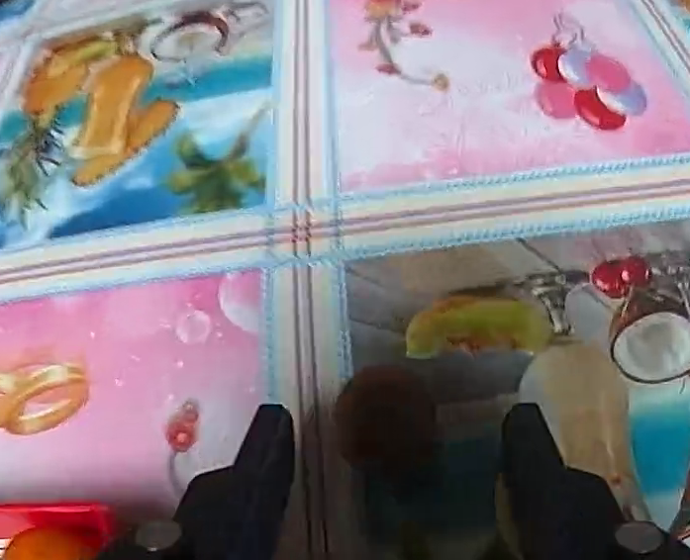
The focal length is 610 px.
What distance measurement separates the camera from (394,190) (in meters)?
0.173

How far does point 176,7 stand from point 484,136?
153mm

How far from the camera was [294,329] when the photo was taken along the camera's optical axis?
155 millimetres

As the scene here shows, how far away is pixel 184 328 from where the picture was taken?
159mm

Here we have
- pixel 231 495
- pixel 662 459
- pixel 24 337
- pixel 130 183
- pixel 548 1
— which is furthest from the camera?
pixel 548 1

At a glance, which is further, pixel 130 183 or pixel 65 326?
pixel 130 183

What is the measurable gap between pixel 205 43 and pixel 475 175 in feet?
0.409

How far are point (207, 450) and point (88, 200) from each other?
9.8cm

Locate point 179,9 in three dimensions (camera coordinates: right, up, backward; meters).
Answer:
(-0.074, 0.117, -0.241)

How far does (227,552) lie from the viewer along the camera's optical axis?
83mm

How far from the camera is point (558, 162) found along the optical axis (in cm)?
17.2

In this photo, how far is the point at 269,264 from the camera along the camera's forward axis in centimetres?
16.6

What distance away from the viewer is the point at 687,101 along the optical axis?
0.179 metres

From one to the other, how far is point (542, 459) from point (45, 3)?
1.035 ft

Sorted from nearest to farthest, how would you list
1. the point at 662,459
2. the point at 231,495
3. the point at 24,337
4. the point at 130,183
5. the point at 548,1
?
the point at 231,495 < the point at 662,459 < the point at 24,337 < the point at 130,183 < the point at 548,1

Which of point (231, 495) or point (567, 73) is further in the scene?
point (567, 73)

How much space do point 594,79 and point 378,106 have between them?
0.247ft

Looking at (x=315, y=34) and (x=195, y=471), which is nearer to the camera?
(x=195, y=471)

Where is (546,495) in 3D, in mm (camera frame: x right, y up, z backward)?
(31, -34, -87)

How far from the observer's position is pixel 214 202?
18.1 cm

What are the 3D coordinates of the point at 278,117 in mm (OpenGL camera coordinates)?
(-22, 54, -197)

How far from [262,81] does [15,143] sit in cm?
10.3

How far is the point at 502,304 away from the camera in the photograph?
0.493 feet
